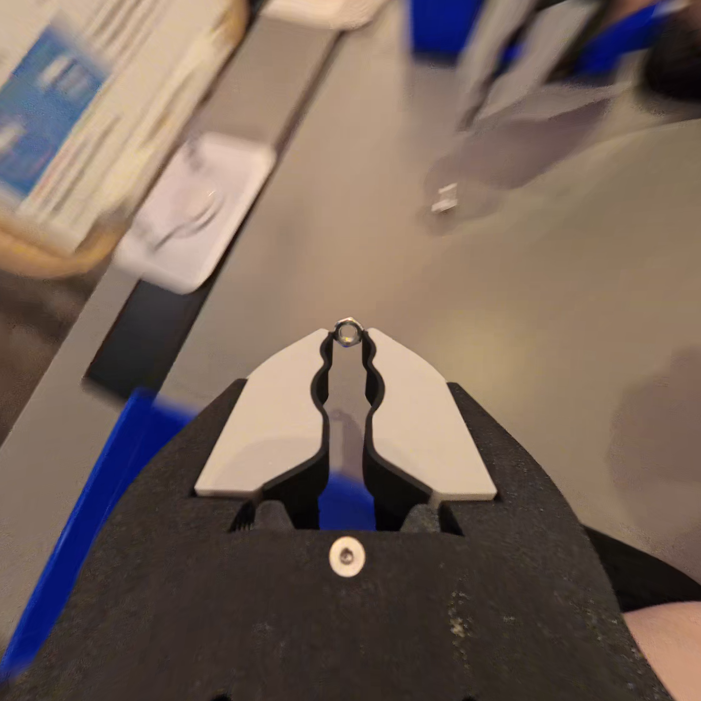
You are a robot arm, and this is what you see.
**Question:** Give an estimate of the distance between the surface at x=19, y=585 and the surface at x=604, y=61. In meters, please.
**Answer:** 0.911 meters

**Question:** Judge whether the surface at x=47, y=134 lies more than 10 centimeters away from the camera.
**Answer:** yes

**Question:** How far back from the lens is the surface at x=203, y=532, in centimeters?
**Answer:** 5.6 centimeters

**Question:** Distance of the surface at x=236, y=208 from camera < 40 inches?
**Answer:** yes

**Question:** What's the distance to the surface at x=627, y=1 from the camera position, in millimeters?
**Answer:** 211 millimeters

